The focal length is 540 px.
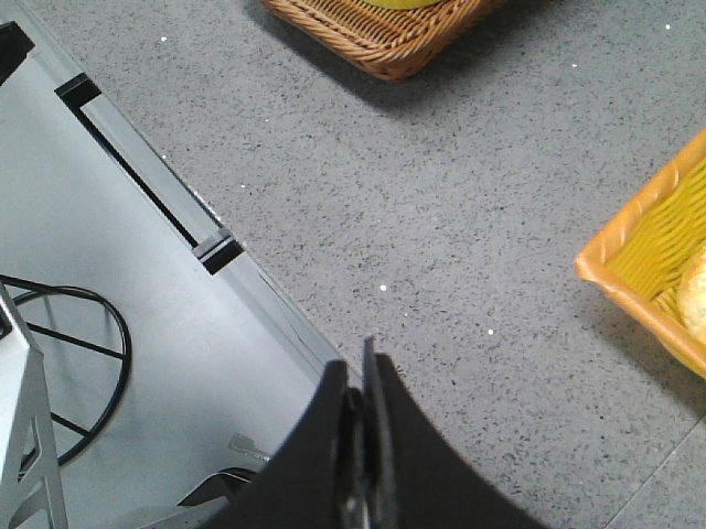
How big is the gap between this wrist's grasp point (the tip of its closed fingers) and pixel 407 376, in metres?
0.22

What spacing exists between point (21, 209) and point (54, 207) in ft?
0.33

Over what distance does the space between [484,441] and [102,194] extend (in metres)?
1.49

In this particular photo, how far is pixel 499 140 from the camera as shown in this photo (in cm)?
40.4

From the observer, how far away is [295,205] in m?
0.40

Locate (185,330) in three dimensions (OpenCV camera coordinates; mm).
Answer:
(-393, 188, 1310)

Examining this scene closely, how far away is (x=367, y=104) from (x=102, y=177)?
4.455ft

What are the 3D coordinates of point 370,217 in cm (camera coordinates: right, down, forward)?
(1.5, -2.4, 38.6)

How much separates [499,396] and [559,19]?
324 mm

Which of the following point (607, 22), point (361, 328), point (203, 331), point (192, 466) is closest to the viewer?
point (361, 328)

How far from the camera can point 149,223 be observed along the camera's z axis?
1480 mm

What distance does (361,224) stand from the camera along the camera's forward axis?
1.261ft

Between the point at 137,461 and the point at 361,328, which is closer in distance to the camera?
the point at 361,328

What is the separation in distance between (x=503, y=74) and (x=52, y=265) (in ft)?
4.51

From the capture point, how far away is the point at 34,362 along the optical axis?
441mm

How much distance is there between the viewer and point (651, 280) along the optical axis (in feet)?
0.99

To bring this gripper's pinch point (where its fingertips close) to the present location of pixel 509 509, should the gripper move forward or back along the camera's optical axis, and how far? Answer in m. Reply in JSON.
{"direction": "back", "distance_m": 0.054}

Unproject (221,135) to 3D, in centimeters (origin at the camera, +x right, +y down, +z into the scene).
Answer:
(-10.5, -9.6, 44.6)

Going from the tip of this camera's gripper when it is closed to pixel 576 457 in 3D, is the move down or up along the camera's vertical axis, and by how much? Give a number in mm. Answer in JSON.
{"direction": "down", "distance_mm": 78}

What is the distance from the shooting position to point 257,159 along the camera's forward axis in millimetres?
427

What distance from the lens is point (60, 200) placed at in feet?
5.12

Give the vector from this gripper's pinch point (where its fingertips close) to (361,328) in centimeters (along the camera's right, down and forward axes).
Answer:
(0.5, 1.7, 22.9)

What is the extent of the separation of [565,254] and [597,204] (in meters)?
0.04

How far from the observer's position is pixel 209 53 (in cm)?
49.7

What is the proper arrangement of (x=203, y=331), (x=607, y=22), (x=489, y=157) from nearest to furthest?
(x=489, y=157) < (x=607, y=22) < (x=203, y=331)

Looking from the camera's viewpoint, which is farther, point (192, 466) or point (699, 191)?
point (192, 466)

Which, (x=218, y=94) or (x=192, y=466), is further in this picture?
(x=192, y=466)
